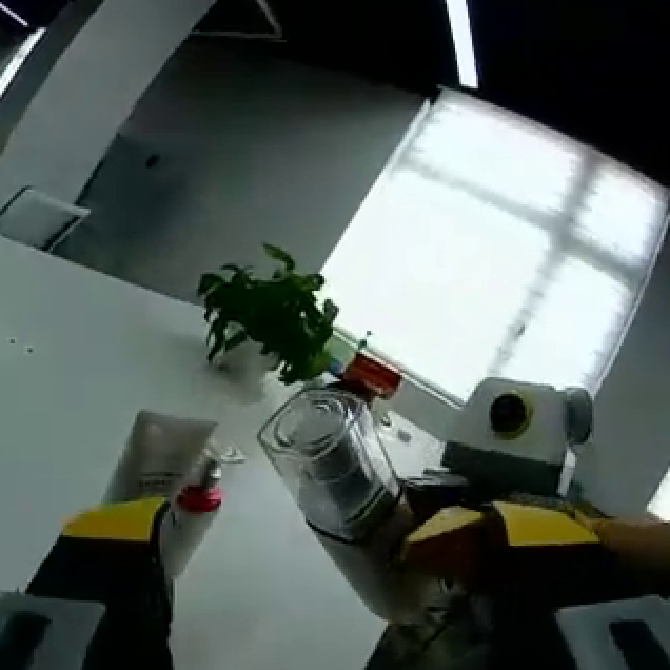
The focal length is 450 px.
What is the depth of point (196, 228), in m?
3.030
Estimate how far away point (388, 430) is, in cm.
154.1
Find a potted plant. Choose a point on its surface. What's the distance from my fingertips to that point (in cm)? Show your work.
Where the fingertips would meet: pixel (323, 479), depth ≈ 12.4 cm
Potted plant: pixel (268, 321), depth ≈ 104.3 cm
Forward = object depth - fingertip depth = 104.3 - 12.4 = 91.9 cm
Right of the fingertips ≈ -14.8 cm
Down from the fingertips ≈ -1.9 cm
Straight-line distance = √(forward² + right² + down²) = √(91.9² + (-14.8)² + (-1.9)²) = 93.1 cm
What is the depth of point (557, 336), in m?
2.313
